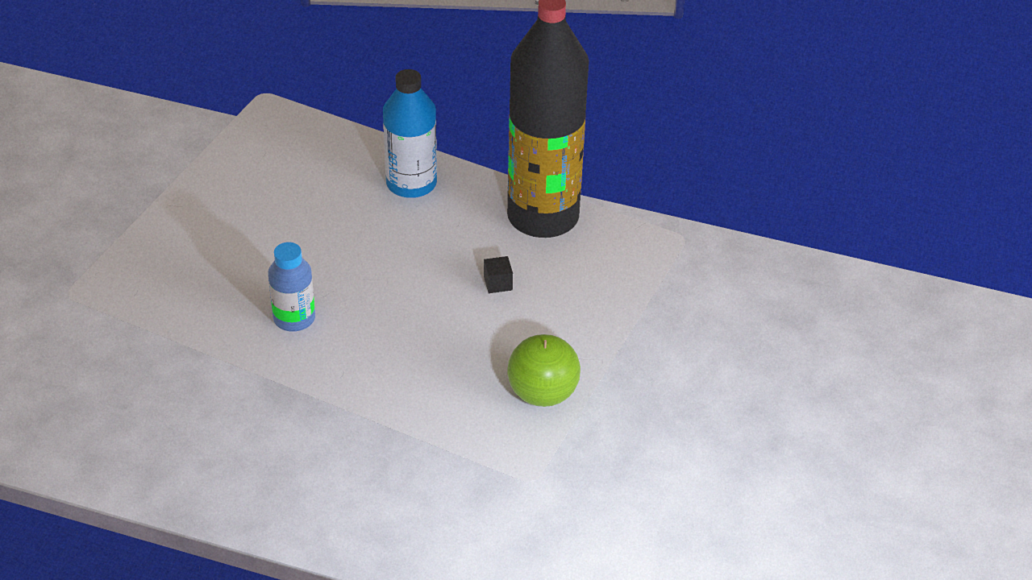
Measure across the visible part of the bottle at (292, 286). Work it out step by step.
True span ≈ 4.7 cm
Endpoints: (269, 289), (312, 284)
Apparent span = √((312 - 269)² + (289 - 284)²) = 43 px
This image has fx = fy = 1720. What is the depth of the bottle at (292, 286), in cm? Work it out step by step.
Distance from the camera = focal length · true span / apparent span = 1720 · 4.7 / 43 = 188.0 cm
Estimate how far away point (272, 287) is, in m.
1.908
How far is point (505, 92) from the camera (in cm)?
366.9
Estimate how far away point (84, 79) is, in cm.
367.1
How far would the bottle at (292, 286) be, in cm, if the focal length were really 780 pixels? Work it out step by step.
Distance from the camera = focal length · true span / apparent span = 780 · 4.7 / 43 = 85.3 cm
